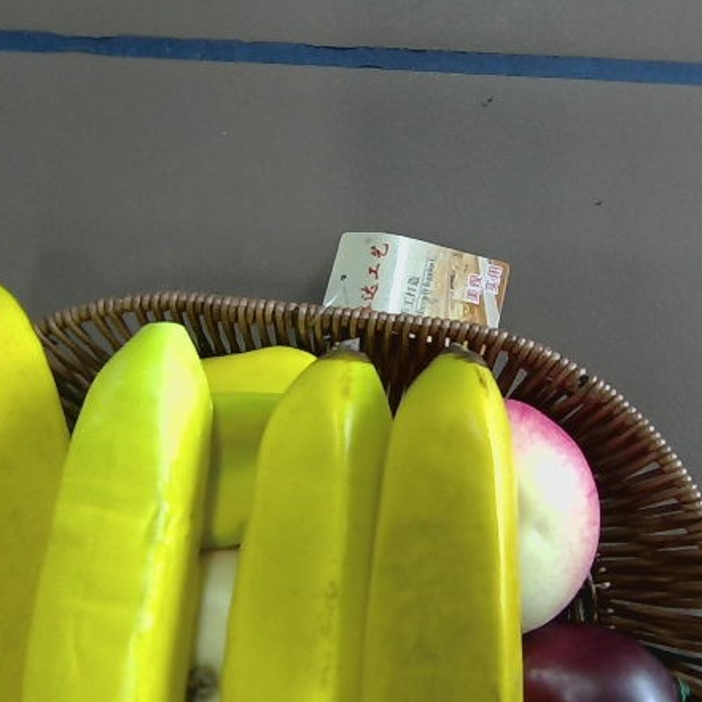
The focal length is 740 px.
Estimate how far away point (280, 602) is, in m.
0.188
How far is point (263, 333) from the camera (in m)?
0.267
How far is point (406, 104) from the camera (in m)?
0.319
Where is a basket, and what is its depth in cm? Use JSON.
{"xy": [663, 585], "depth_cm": 26.4}
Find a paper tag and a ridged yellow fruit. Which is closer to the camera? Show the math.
Paper tag: at (382, 273), depth ~ 29.9 cm
Ridged yellow fruit: at (443, 640), depth ~ 17.6 cm
Comparison: 17.6 < 29.9
Closer to the camera: ridged yellow fruit
